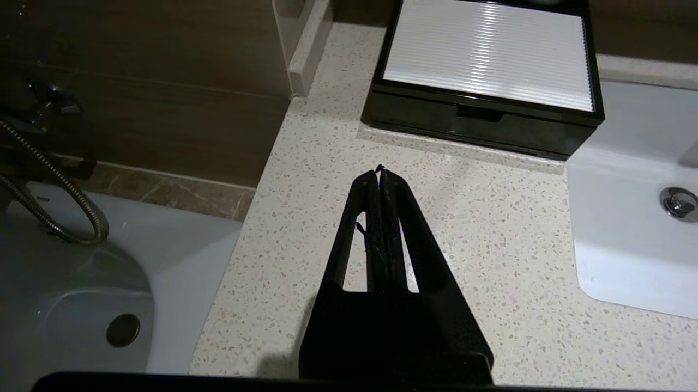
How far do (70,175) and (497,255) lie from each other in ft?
2.613

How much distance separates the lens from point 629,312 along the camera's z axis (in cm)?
30.3

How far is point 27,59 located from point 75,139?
0.213 metres

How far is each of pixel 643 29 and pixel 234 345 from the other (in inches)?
25.34

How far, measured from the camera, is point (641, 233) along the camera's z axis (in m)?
0.470

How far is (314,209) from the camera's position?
1.174 ft

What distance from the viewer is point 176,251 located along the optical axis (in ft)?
1.942

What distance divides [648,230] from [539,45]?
311mm

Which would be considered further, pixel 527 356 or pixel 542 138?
pixel 542 138

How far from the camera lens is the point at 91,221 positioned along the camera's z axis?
57.5cm

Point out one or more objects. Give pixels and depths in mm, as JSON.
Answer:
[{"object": "bathtub", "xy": [82, 305], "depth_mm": 938}]

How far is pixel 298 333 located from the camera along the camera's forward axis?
0.306 metres

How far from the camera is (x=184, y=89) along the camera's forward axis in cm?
44.2

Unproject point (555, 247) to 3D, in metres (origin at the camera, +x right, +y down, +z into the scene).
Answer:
(0.198, 0.044, 0.333)

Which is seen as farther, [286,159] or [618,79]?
[618,79]

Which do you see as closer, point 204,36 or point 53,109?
point 204,36

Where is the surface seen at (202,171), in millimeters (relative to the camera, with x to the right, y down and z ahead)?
(-268, -54, 648)

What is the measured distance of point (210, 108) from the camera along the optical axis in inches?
18.35
